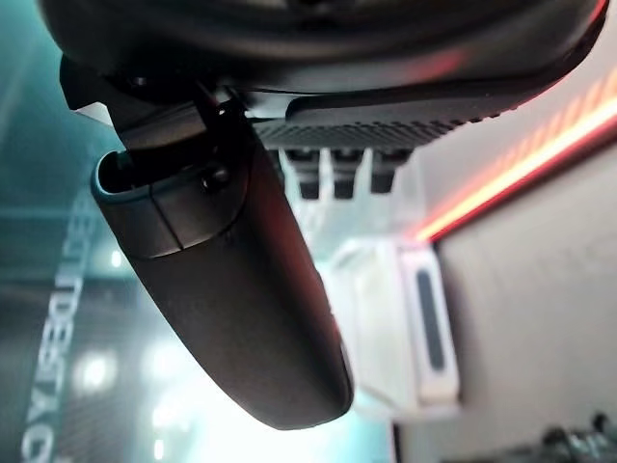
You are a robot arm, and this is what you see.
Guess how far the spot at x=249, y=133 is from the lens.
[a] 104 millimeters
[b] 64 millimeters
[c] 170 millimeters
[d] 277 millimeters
[b] 64 millimeters
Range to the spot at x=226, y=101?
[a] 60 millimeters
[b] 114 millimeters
[a] 60 millimeters
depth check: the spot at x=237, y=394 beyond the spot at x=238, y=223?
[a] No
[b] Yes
[b] Yes
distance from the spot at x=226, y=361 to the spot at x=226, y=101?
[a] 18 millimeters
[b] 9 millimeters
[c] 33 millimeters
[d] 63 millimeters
[d] 63 millimeters
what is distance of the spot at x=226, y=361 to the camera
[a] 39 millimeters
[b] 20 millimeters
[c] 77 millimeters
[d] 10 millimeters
[c] 77 millimeters
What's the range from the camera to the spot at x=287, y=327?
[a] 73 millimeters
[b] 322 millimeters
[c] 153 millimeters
[a] 73 millimeters
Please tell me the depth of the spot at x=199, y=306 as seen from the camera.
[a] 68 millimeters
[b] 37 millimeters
[a] 68 millimeters
